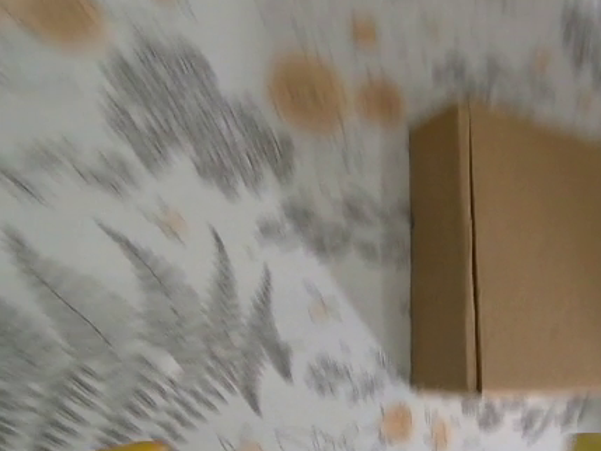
Give the depth of point 255,241 relative to the camera. Tell me briefly.
Answer:
From the lens, point 255,241 is about 0.241 metres away.
What's the camera depth reading for point 212,313? Tell me briefly.
Answer:
The camera's distance to point 212,313 comes out to 0.226 metres.
Under 0.1 metres from the camera, point 262,80? True or false?
Answer:
False
Any idea how far point 262,80 is from the paper box at 563,279? Use a full sentence.
Answer:
The segment joining point 262,80 and the paper box at 563,279 has a length of 0.175 metres.
Using depth, how far is point 255,398 from point 355,107? Tell me briefly.
Answer:
Between point 255,398 and point 355,107, the distance is 0.150 metres.
Quick check: how far is point 255,241 from point 212,313? Use a full sentence.
Answer:
Measured point to point, point 255,241 and point 212,313 are 0.036 metres apart.
I want to know how far the paper box at 563,279 is from the camera. Use a full sentence.
Answer:
Measured from the camera, the paper box at 563,279 is 0.260 metres away.
